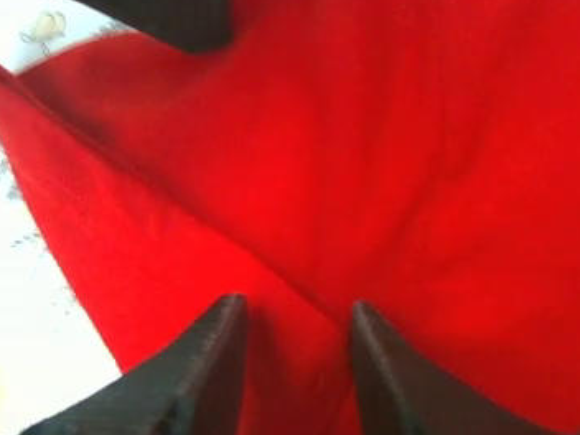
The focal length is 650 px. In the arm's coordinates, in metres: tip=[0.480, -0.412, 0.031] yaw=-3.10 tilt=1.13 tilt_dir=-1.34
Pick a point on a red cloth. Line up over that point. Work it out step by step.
Red cloth: pixel (519, 107)
Spot straight below the gripper: (299, 312)
Error right in the image ~ 0.052 m
Error up in the image ~ 0.046 m
Image right, in the arm's axes = (cos(yaw), sin(yaw)) = (cos(-3.10), sin(-3.10)) = (-0.999, -0.042)
Image up, in the arm's axes = (-sin(yaw), cos(yaw)) = (0.042, -0.999)
Move = error right * image right + error up * image up = 0.052 * (-0.999, -0.042) + 0.046 * (0.042, -0.999) = (-0.050, -0.048) m
Target = tip + move = (0.480, -0.412) + (-0.050, -0.048) = (0.430, -0.460) m
Length of the move = sqrt((-0.050)**2 + (-0.048)**2) = 0.069 m
Lined up to begin with (within 0.02 m)? 0.069 >= 0.02, so no
